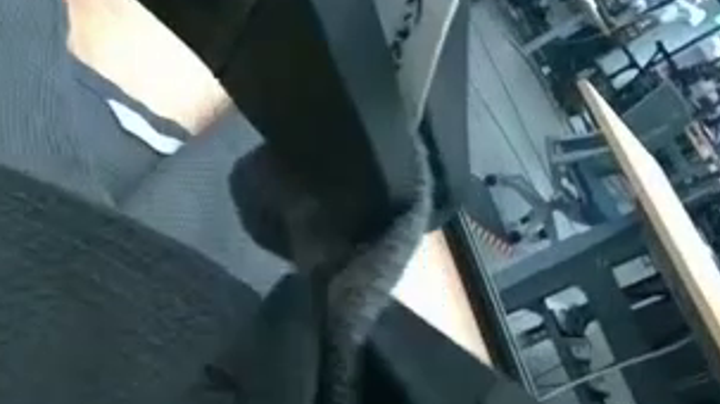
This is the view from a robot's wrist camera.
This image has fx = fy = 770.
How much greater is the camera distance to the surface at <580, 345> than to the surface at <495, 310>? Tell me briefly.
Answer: Looks like 220.5 cm.
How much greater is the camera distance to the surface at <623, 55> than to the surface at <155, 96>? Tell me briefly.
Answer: Looks like 446.0 cm.
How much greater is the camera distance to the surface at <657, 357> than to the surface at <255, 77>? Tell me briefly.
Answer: Looks like 254.7 cm.
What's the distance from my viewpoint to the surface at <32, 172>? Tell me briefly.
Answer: Estimated at 28.6 cm.
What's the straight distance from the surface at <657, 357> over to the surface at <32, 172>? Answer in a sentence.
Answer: They're about 265.0 cm apart.
